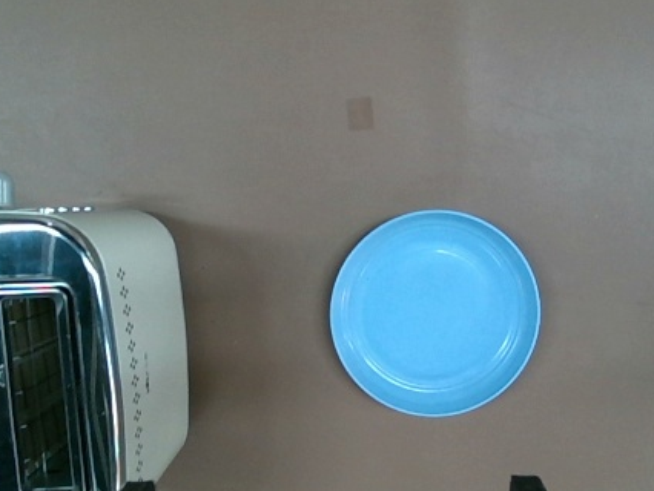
How far away from the viewer does the spot at pixel [226, 144] sit in mm? Answer in a sentence.
Answer:
That's 568 millimetres.
What's the depth of the spot at pixel [597, 66] in this frame in mm? Tell me briefly.
Answer:
Depth: 544 millimetres.
What depth would a depth sensor at the camera report for the spot at pixel [31, 465] in mm? Answer in a sentence.
Answer:
I'd say 424 millimetres.
From the viewpoint of this shot, is the spot at pixel [39, 445] under 750 millimetres away? Reply YES or NO.
Answer:
YES
